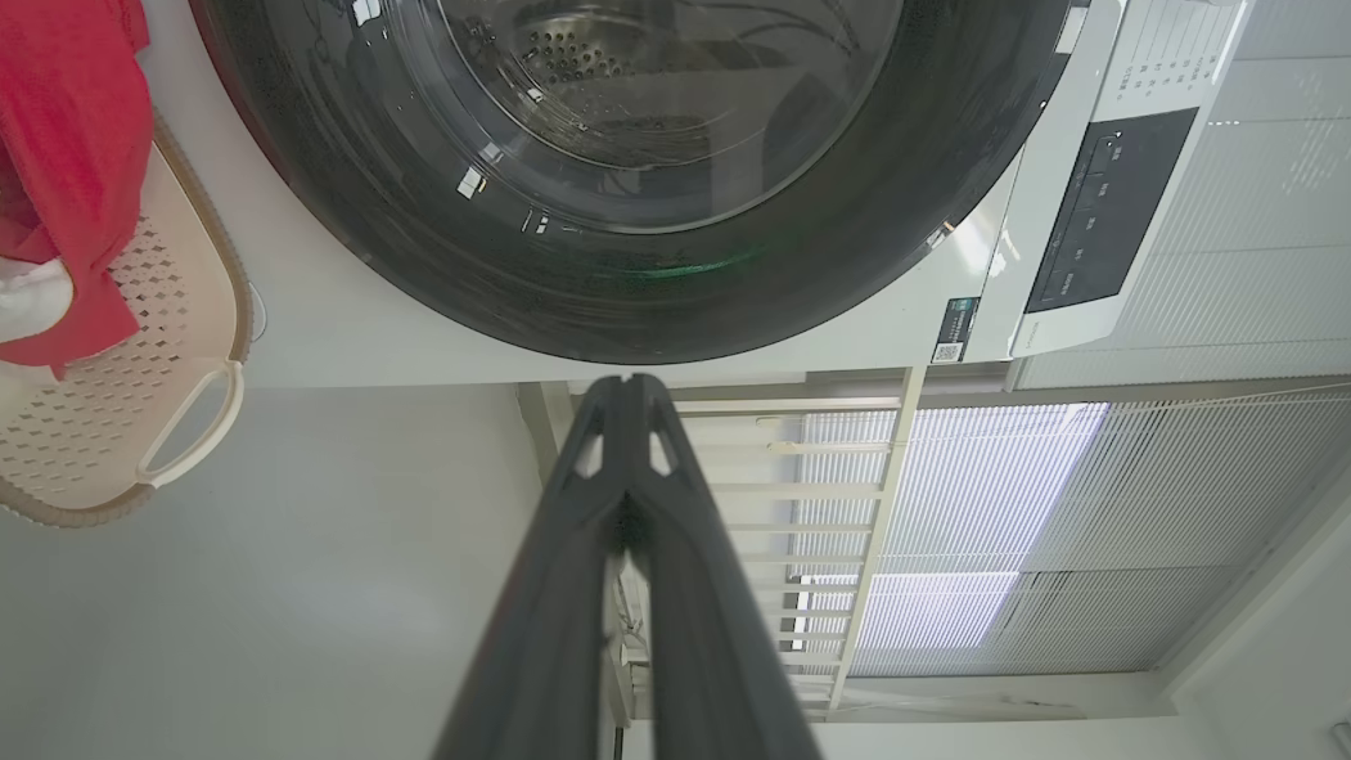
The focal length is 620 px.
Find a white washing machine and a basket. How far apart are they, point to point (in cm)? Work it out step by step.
White washing machine: at (719, 109), depth: about 42.4 cm
Basket: at (50, 457), depth: about 39.8 cm
Difference across the image: about 50.5 cm
Depth difference = 42.4 - 39.8 = 2.6 cm
Distance = sqrt(difference across the image^2 + depth difference^2) = sqrt(50.5^2 + 2.6^2) = 50.6 cm
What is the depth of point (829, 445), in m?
1.818
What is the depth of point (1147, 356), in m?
1.637
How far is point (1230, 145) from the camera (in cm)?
130.8
